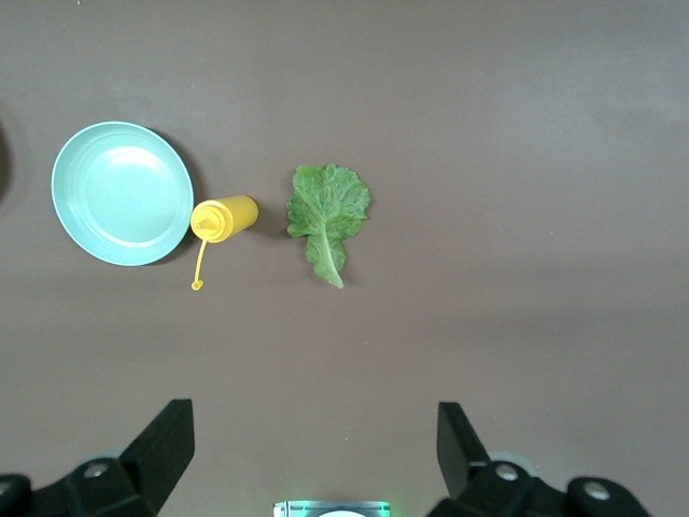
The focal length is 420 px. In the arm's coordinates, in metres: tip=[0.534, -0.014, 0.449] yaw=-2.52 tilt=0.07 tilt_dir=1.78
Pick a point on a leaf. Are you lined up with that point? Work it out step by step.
Leaf: pixel (328, 204)
Where the gripper would land: (345, 244)
Error right in the image ≈ -0.021 m
Error up in the image ≈ 0.060 m
Image right, in the arm's axes = (cos(yaw), sin(yaw)) = (cos(-2.52), sin(-2.52)) = (-0.813, -0.582)
Image up, in the arm's axes = (-sin(yaw), cos(yaw)) = (0.582, -0.813)
Move = error right * image right + error up * image up = -0.021 * (-0.813, -0.582) + 0.060 * (0.582, -0.813) = (0.052, -0.037) m
Goal = tip + move = (0.534, -0.014) + (0.052, -0.037) = (0.586, -0.051) m
Length of the move = sqrt(0.052^2 + (-0.037)^2) = 0.064 m
Lined up (within 0.02 m)? 0.064 >= 0.02, so no
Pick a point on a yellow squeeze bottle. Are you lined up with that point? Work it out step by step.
Yellow squeeze bottle: pixel (223, 218)
Where the gripper would land: (345, 244)
Error right in the image ≈ -0.128 m
Error up in the image ≈ 0.053 m
Image right, in the arm's axes = (cos(yaw), sin(yaw)) = (cos(-2.52), sin(-2.52)) = (-0.813, -0.582)
Image up, in the arm's axes = (-sin(yaw), cos(yaw)) = (0.582, -0.813)
Move = error right * image right + error up * image up = -0.128 * (-0.813, -0.582) + 0.053 * (0.582, -0.813) = (0.135, 0.031) m
Goal = tip + move = (0.534, -0.014) + (0.135, 0.031) = (0.669, 0.017) m
Length of the move = sqrt(0.135^2 + 0.031^2) = 0.139 m
Lined up (within 0.02 m)? 0.139 >= 0.02, so no
